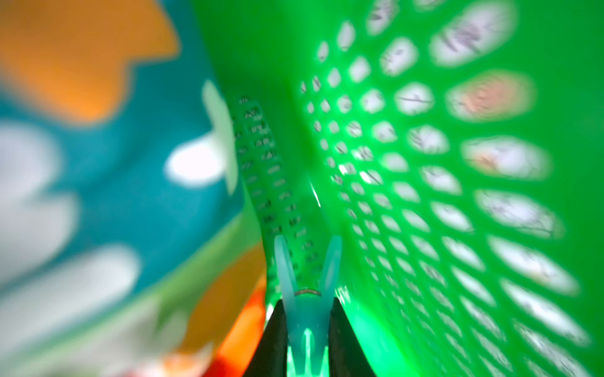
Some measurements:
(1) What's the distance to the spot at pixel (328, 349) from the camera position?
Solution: It's about 3.1 in away.
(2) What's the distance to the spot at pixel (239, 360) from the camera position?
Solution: It's about 2.4 in away.
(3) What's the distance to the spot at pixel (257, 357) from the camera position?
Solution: It's about 2.5 in away.
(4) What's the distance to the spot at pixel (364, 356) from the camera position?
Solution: It's about 2.5 in away.
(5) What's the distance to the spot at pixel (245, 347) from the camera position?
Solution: It's about 2.6 in away.
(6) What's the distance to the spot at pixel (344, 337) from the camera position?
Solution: It's about 2.8 in away.
